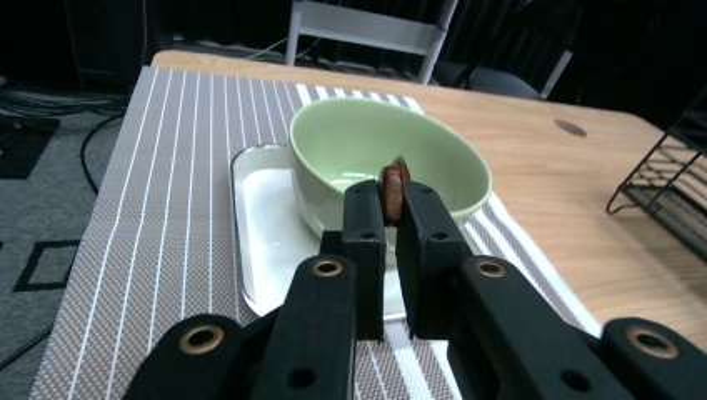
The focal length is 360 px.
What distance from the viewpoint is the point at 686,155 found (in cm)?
56.7

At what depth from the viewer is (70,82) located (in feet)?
4.094

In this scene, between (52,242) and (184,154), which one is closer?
(184,154)

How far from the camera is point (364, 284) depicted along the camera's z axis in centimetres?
7.8

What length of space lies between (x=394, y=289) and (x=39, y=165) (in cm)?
122.3

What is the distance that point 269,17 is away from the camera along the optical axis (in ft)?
6.210

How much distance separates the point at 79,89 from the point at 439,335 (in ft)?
5.243

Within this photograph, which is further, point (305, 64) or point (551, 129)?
point (305, 64)

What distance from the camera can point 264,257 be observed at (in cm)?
21.1

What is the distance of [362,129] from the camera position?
26.2 cm

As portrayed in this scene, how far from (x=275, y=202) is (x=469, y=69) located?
0.896m

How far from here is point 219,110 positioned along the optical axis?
0.327 metres

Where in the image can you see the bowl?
[387, 159]

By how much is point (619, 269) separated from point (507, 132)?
0.220 meters

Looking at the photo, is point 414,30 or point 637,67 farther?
point 414,30

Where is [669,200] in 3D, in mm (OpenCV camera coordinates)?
(337, 1, 380)

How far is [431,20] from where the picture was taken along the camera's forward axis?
1998mm

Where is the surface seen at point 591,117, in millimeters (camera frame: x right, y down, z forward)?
(401, -138, 600)
